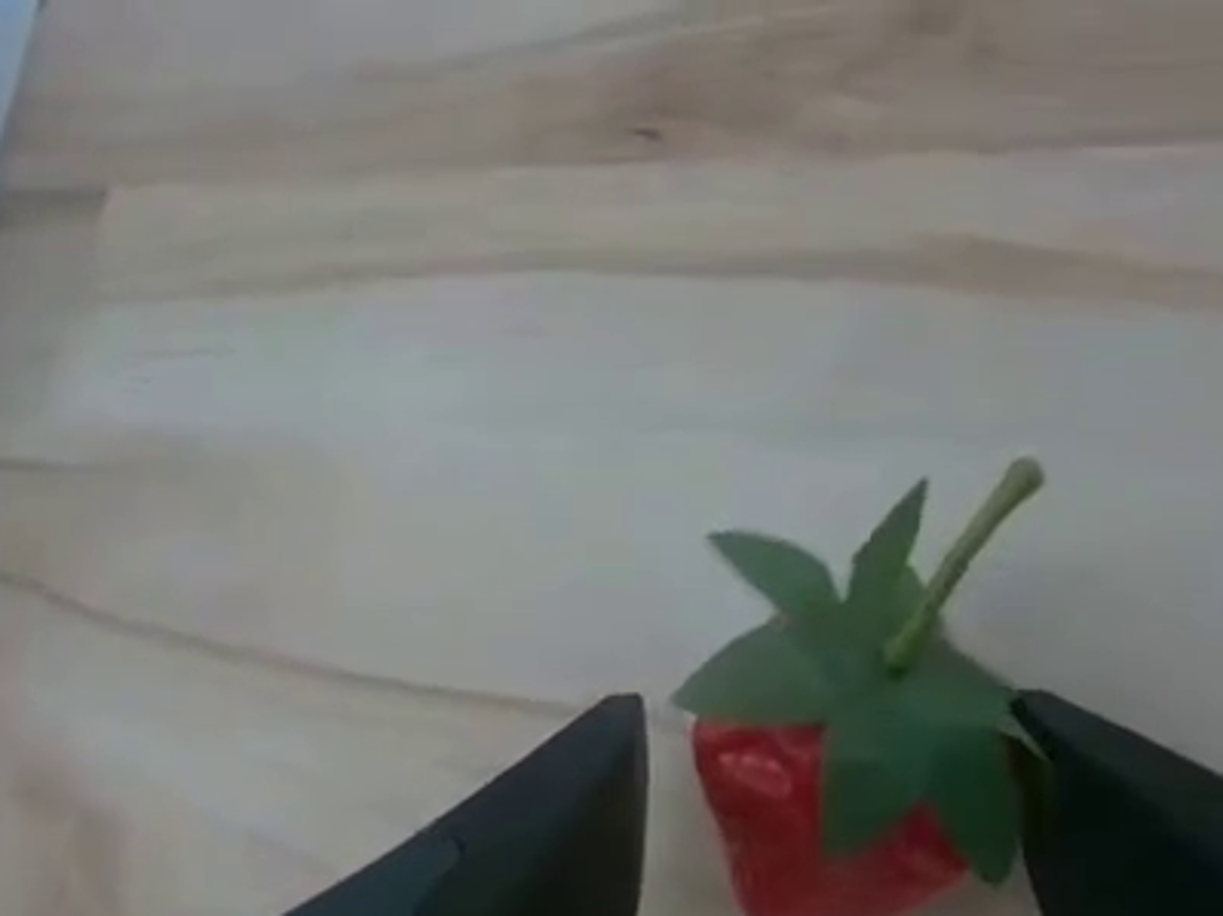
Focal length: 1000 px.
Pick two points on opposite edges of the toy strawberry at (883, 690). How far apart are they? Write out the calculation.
Actual size ≈ 3.6 cm
Edges: (852, 561), (932, 891)
Size in the image = √((932 - 852)² + (891 - 561)²) = 340 px
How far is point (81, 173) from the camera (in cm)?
17.5
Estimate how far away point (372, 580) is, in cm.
14.0
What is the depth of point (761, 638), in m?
0.103
